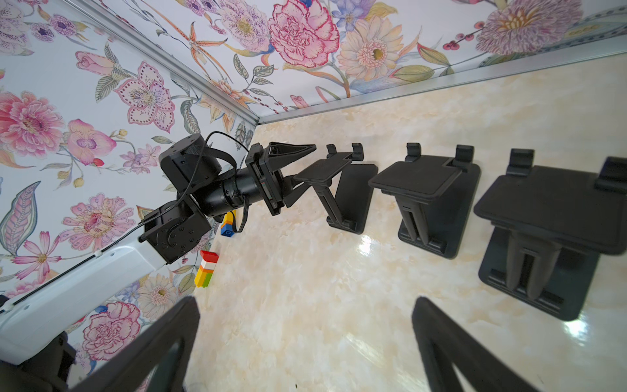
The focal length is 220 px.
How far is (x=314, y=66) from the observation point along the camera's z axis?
0.46 metres

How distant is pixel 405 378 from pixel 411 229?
161mm

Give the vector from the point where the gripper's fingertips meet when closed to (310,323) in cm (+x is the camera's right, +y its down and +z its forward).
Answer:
(0.6, 15.9, 26.9)

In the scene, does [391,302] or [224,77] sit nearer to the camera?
[391,302]

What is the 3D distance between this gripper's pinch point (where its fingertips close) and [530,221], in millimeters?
157

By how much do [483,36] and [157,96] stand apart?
0.77 metres

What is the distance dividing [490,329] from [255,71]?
2.016 feet

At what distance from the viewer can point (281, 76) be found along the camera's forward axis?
1.757ft

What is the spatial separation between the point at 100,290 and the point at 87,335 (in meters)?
0.55

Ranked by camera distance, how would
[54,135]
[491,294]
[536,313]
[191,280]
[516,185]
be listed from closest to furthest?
[516,185]
[536,313]
[491,294]
[54,135]
[191,280]

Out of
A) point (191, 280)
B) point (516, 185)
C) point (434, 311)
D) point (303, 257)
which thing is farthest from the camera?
point (191, 280)

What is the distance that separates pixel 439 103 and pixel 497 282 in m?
0.24

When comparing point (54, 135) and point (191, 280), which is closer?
point (54, 135)

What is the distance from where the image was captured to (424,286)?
0.27 m

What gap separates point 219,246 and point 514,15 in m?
0.74

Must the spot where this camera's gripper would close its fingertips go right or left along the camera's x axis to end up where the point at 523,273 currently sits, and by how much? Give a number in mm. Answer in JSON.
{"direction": "right", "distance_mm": 188}

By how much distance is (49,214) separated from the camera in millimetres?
535

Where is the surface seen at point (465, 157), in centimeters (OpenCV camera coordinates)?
(16.7, -2.9, 22.9)

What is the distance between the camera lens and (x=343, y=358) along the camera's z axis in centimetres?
30.9

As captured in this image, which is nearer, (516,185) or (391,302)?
(516,185)

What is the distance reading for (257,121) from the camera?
82.1 centimetres

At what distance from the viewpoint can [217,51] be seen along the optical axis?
0.54 metres

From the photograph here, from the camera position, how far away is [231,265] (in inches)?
23.18

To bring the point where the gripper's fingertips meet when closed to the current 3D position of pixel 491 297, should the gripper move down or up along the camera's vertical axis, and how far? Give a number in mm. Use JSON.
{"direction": "down", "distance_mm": 56}

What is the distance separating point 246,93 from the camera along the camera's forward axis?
685mm

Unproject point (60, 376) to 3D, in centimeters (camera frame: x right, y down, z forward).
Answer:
(-34.1, 24.5, 30.3)

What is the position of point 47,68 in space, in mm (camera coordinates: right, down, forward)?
(-603, -258, 507)
